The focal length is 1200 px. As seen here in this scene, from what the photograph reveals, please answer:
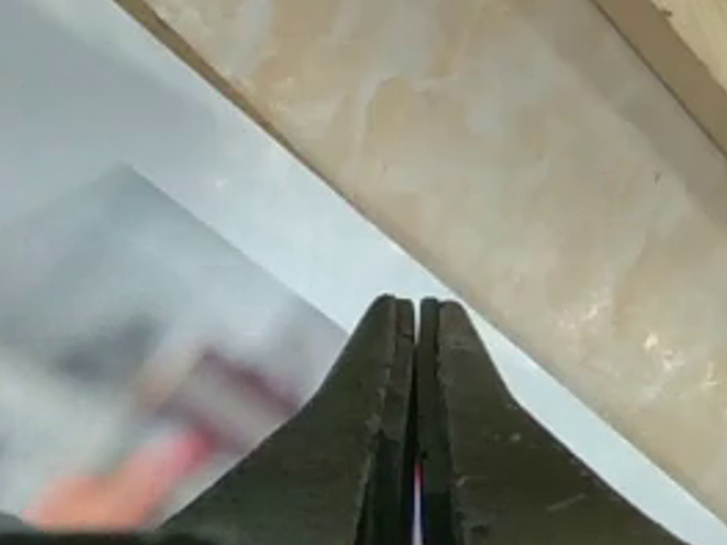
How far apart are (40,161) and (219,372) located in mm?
47

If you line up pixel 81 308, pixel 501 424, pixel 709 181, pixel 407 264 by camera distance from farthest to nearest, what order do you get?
1. pixel 709 181
2. pixel 407 264
3. pixel 81 308
4. pixel 501 424

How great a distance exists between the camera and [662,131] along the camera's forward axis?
22.4cm

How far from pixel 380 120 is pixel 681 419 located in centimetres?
10.7

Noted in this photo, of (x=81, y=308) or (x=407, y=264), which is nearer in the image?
(x=81, y=308)

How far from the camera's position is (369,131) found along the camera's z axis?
0.20m

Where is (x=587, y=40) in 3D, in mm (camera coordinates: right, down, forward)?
(40, -41, 208)

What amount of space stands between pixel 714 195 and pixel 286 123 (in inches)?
3.76

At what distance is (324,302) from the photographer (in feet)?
0.66

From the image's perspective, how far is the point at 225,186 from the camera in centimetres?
18.4

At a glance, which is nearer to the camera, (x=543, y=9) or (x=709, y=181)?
(x=543, y=9)

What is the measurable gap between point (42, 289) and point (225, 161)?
0.107 feet

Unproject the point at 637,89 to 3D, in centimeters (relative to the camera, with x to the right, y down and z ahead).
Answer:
(5.1, -3.4, 21.7)

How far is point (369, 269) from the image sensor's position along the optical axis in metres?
0.20

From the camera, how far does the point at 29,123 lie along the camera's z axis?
16.7cm

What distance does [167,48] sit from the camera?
0.17m

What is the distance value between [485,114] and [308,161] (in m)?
0.03

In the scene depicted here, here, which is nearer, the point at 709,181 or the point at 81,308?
the point at 81,308

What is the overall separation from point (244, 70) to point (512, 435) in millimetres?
98

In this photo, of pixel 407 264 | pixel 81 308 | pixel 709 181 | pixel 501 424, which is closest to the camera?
pixel 501 424

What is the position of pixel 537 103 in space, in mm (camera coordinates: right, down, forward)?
(31, -30, 209)

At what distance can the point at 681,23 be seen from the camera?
0.19m

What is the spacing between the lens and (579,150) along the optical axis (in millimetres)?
217
